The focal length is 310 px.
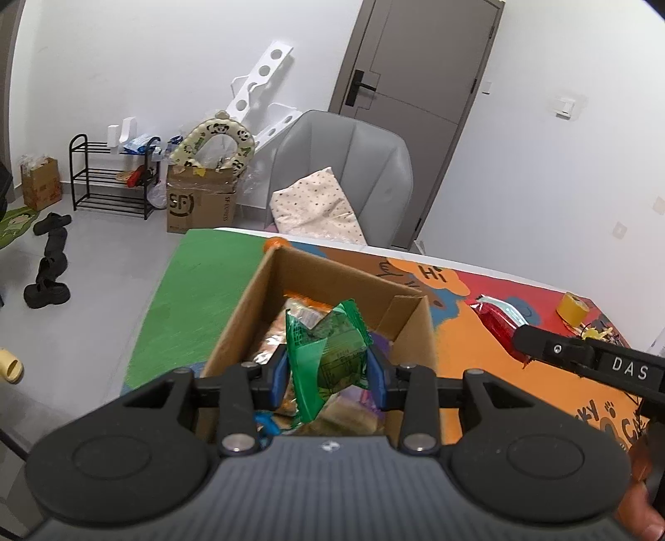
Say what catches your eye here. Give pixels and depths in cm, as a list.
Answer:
- yellow tape roll [571,306]: 55.7 cm
- green snack packet [328,354]: 13.6 cm
- open cardboard box [332,283]: 29.8 cm
- cushion [317,208]: 97.6 cm

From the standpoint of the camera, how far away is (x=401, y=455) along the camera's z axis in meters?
0.06

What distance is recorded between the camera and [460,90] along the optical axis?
1.61 meters

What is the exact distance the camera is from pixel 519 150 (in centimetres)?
125.5

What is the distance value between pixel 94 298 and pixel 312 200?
3.570 feet

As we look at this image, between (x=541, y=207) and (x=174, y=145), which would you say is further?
(x=174, y=145)

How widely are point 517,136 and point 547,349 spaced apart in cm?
159.1

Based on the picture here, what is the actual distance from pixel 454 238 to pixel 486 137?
65.8cm

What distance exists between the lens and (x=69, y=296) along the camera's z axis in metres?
1.06

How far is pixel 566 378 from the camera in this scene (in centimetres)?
40.4

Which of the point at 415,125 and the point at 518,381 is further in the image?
the point at 415,125

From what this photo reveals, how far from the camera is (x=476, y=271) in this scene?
0.62 metres

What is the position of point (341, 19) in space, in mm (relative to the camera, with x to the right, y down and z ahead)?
(64, -1476, 1309)

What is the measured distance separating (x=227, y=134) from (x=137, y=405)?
1527mm

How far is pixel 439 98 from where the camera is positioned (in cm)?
164.4

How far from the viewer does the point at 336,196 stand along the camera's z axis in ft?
3.27

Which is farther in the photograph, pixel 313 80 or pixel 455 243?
pixel 455 243

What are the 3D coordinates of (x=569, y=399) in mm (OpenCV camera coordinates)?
(388, 196, 361)
